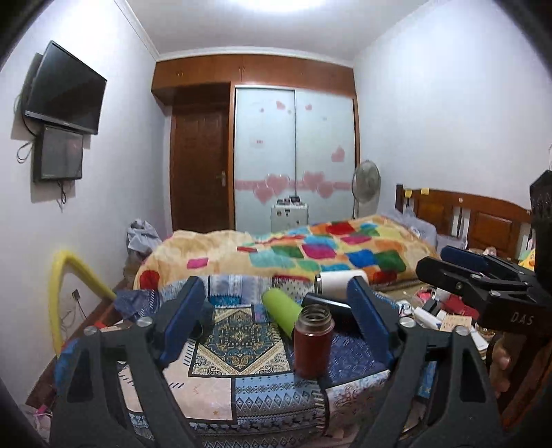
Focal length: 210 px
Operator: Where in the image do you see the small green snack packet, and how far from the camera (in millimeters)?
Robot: Not in view
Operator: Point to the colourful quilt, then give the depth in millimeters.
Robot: column 311, row 252, 999 mm
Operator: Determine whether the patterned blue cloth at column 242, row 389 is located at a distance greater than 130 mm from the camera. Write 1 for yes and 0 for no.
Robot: 1
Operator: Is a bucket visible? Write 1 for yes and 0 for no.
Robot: 0
